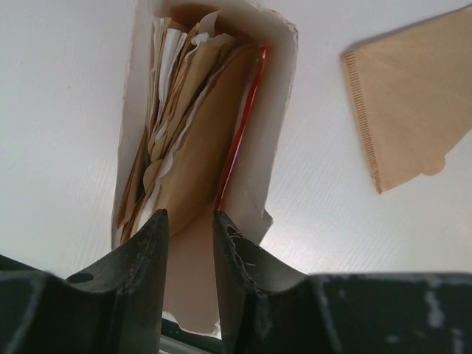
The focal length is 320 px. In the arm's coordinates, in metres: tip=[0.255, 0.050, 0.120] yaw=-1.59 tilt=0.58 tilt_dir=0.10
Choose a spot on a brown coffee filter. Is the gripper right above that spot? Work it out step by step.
Brown coffee filter: at (425, 75)
Where the gripper would land: (201, 157)
Offset right in the image ≈ 0.160 m
Offset up in the image ≈ 0.064 m
Image right, in the arm's axes = (cos(yaw), sin(yaw)) = (cos(-1.59), sin(-1.59)) = (-0.019, -1.000)
Image up, in the arm's axes = (-sin(yaw), cos(yaw)) = (1.000, -0.019)
Move = offset right * image right + offset up * image up = 0.160 * (-0.019, -1.000) + 0.064 * (1.000, -0.019) = (0.061, -0.161) m
New position = tip + move = (0.255, 0.050) + (0.061, -0.161) = (0.316, -0.111) m
Distance to move = sqrt(0.061^2 + (-0.161)^2) = 0.172 m
Lined up (within 0.02 m)? 0.172 >= 0.02, so no
